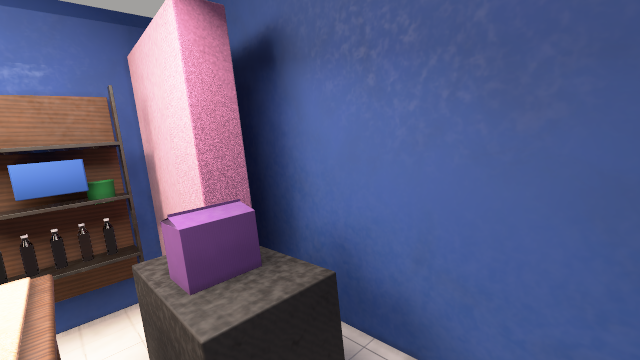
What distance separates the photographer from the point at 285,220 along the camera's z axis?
229.8 centimetres

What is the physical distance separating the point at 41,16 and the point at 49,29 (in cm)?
8.9

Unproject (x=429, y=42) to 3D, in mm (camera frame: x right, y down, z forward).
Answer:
(472, -593, 1273)

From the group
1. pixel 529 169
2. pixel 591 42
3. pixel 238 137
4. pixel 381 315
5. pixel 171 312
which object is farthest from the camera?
pixel 238 137

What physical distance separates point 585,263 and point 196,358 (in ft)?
4.468

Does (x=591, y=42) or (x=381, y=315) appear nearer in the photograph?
(x=591, y=42)

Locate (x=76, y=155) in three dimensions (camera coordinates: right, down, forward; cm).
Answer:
(-184.7, -18.6, 224.0)

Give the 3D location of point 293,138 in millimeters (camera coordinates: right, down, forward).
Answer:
(-185, -290, 2063)

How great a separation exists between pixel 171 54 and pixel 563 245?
2098mm

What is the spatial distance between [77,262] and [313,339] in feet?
6.538

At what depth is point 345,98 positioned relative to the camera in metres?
1.663

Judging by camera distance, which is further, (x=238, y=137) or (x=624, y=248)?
(x=238, y=137)

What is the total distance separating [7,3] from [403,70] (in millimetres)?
3012

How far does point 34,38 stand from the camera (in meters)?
2.096

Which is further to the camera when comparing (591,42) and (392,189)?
(392,189)

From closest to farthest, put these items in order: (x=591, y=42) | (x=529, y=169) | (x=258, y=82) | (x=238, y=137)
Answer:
1. (x=591, y=42)
2. (x=529, y=169)
3. (x=238, y=137)
4. (x=258, y=82)

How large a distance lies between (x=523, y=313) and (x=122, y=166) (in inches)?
102.78

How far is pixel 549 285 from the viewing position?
1.093m

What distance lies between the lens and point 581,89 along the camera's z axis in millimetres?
945

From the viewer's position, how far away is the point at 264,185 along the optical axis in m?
2.442

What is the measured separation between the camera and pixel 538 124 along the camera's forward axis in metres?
1.041

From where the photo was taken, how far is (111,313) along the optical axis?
243.4 centimetres

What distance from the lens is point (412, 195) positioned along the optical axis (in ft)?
4.760
